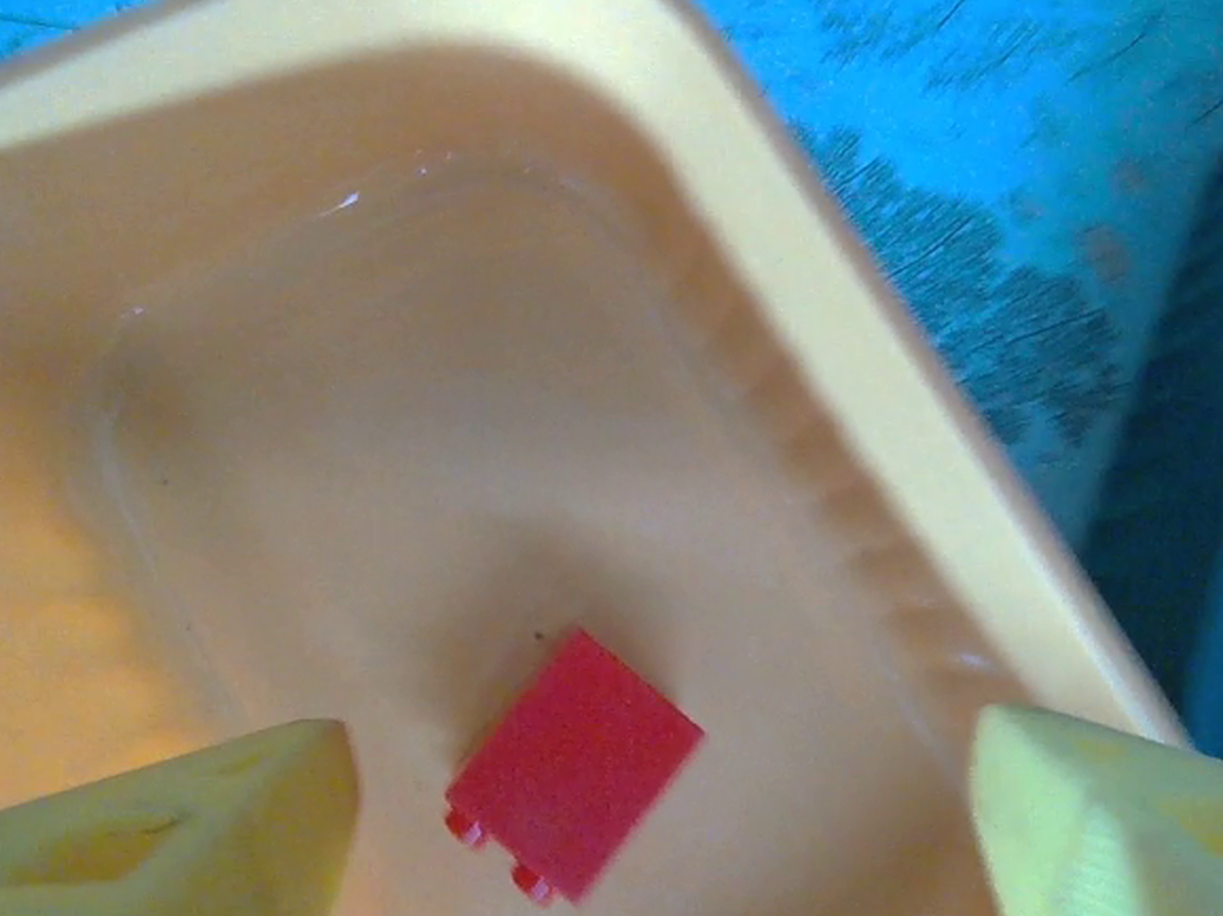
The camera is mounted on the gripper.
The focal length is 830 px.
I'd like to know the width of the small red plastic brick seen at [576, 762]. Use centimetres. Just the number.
3.9
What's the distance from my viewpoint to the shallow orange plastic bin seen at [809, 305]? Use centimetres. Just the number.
15.3
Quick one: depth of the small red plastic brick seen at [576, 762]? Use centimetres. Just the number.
15.1
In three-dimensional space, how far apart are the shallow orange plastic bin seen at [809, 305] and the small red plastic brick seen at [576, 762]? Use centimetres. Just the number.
9.5
